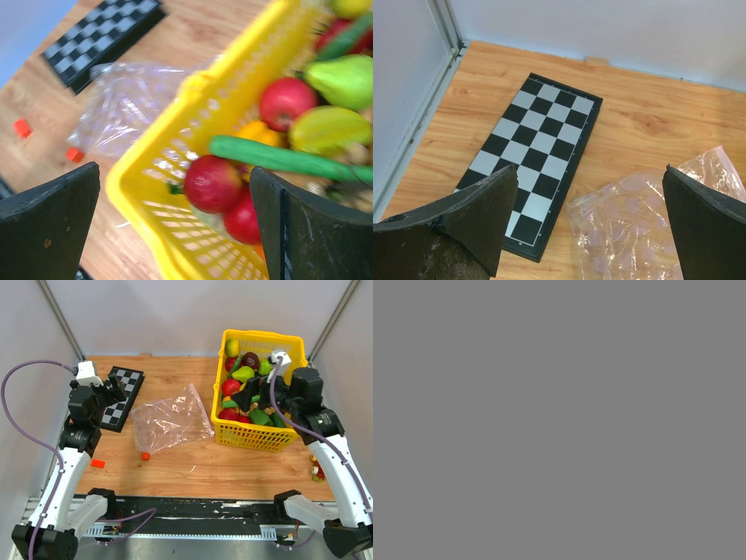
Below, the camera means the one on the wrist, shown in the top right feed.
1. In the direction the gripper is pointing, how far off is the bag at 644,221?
85mm
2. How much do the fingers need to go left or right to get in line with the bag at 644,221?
89mm to the right
